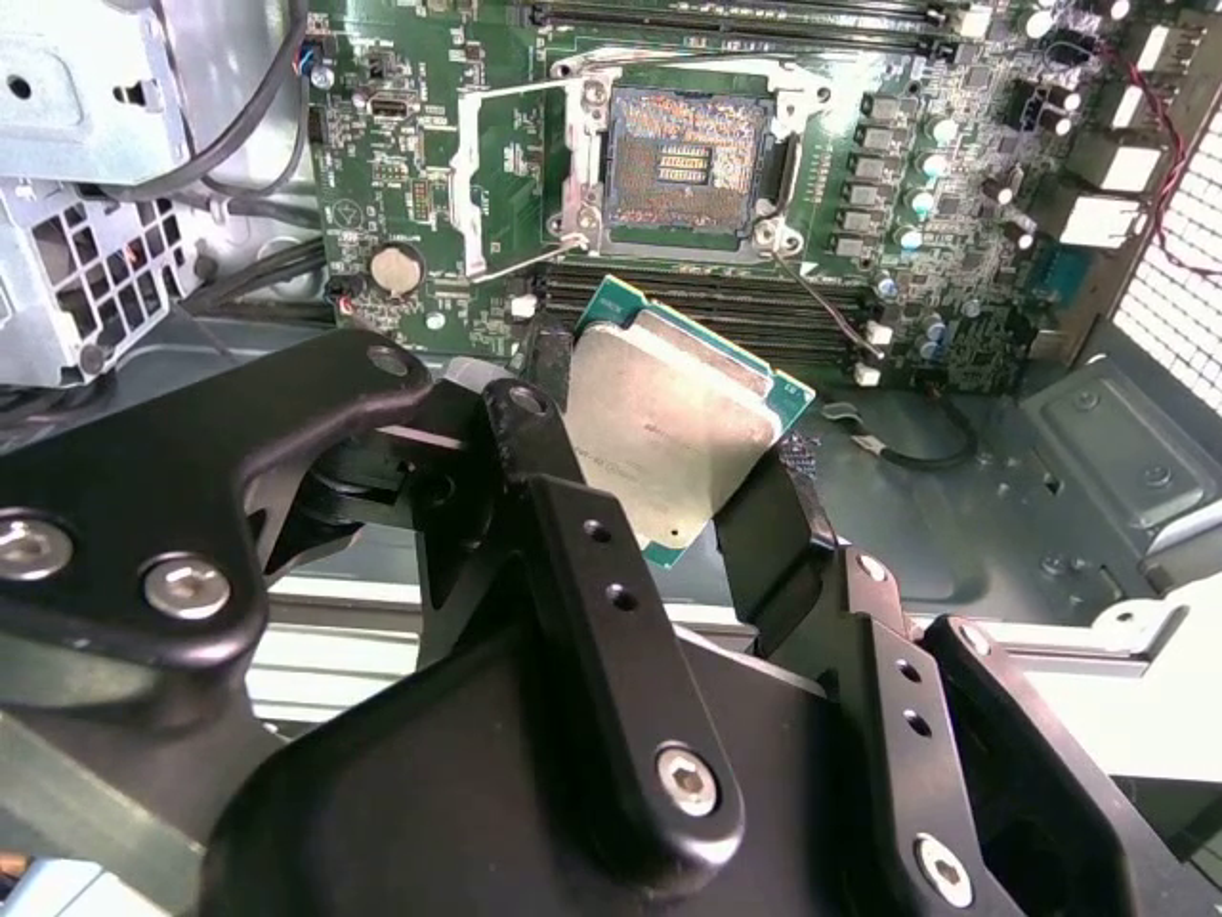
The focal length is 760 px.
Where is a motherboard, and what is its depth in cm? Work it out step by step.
Pixel: (923, 170)
Edges: (321, 196), (1148, 196)
Span in pixels = 1148 - 321 = 827 px
Real span ≈ 30.6 cm
Distance = focal length * real span / span in pixels = 760 * 30.6 / 827 = 28.1 cm
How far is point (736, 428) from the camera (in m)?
0.141
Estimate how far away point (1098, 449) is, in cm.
25.5
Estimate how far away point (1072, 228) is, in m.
0.270
